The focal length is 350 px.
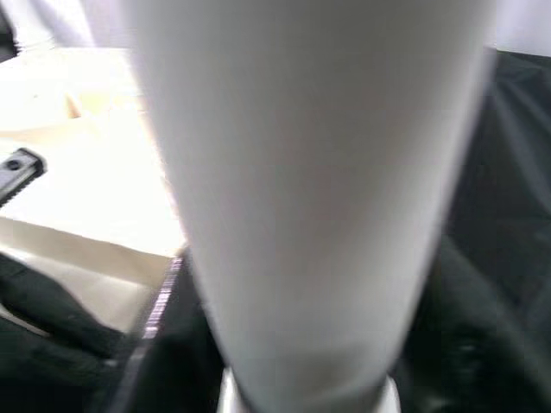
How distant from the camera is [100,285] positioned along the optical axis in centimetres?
19.3

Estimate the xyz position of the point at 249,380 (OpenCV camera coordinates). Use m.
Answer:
(-0.005, 0.031, 0.063)

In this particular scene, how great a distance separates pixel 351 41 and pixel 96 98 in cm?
42.1

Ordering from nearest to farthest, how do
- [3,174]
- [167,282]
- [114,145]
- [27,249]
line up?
1. [167,282]
2. [3,174]
3. [27,249]
4. [114,145]

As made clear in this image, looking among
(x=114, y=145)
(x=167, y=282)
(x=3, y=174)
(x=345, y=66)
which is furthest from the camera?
(x=114, y=145)

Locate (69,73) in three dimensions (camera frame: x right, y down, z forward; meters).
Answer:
(-0.253, -0.164, 0.427)

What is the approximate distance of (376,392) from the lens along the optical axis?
0.064 m

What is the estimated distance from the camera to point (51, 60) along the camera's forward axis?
1.462 feet

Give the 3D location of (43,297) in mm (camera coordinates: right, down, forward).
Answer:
(-108, 43, 163)

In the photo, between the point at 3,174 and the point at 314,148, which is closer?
the point at 314,148

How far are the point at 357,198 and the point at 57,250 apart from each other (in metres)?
0.209

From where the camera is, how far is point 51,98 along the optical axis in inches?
14.38

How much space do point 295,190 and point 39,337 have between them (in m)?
0.161

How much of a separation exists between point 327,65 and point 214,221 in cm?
3.0

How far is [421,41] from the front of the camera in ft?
0.138

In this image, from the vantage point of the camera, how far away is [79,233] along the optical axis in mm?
204

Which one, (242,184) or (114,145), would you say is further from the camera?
(114,145)

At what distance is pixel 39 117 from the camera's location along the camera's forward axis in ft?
1.178

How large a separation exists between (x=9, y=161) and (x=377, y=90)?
17.2cm

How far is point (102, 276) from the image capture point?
20.0cm

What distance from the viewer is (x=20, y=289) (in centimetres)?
16.2

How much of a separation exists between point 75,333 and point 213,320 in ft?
0.435

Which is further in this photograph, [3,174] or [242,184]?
[3,174]
